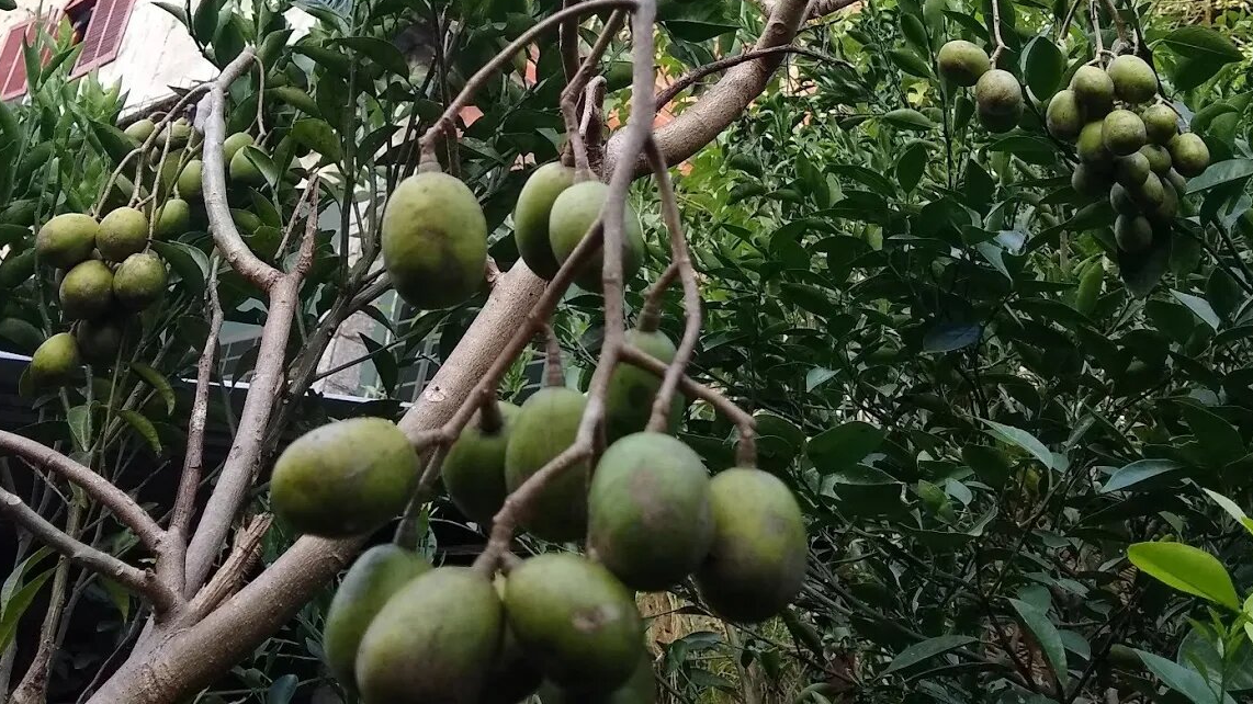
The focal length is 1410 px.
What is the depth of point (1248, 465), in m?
1.015
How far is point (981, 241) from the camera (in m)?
1.181
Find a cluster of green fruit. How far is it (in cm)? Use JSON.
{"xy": [1101, 134], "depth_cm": 110.4}
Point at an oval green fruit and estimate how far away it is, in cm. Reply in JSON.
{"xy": [754, 547], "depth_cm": 61.3}
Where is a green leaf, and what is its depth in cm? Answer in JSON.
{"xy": [1185, 570], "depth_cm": 83.9}
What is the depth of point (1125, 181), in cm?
110.4
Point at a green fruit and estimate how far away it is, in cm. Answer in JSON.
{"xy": [650, 510], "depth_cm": 57.6}
